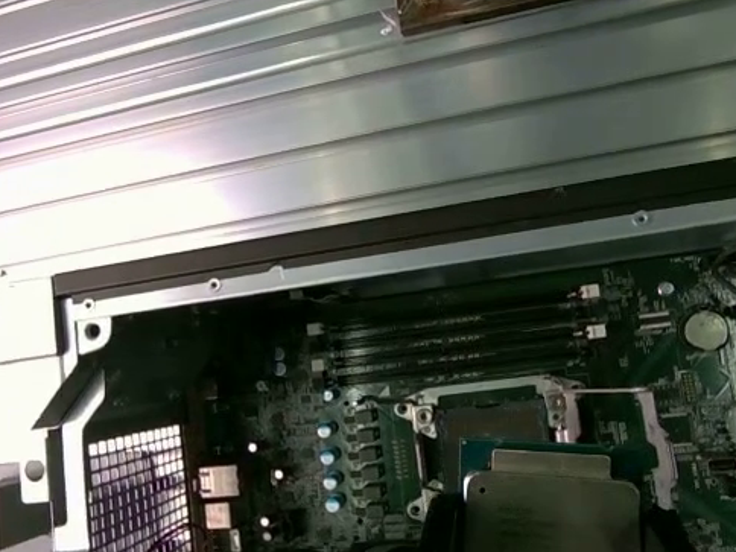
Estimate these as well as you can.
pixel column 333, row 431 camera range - 34 centimeters
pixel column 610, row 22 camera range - 35 centimeters
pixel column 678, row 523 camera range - 12 centimeters
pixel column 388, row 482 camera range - 33 centimeters
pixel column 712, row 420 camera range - 30 centimeters
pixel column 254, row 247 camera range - 20 centimeters
